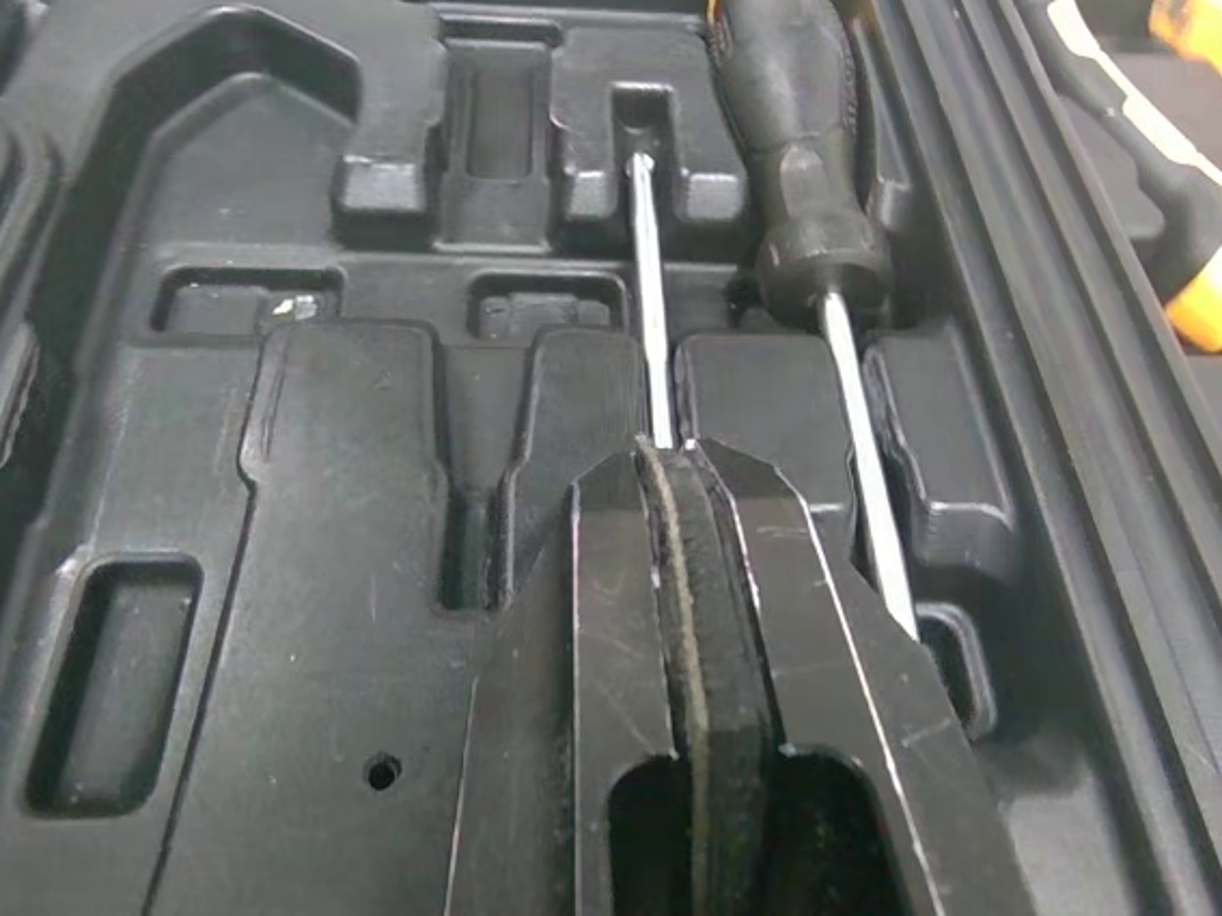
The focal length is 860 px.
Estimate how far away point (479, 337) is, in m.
0.138
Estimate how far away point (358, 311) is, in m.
0.135
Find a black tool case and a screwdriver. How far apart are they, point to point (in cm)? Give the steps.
Black tool case: pixel (287, 626), depth ≈ 9.8 cm
Screwdriver: pixel (781, 44), depth ≈ 15.3 cm
Offset across the image ≈ 11.1 cm
Depth offset = 15.3 - 9.8 = 5.5 cm
Total distance = √(offset across the image² + depth offset²) = √(11.1² + 5.5²) = 12.4 cm
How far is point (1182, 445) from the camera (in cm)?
11.1
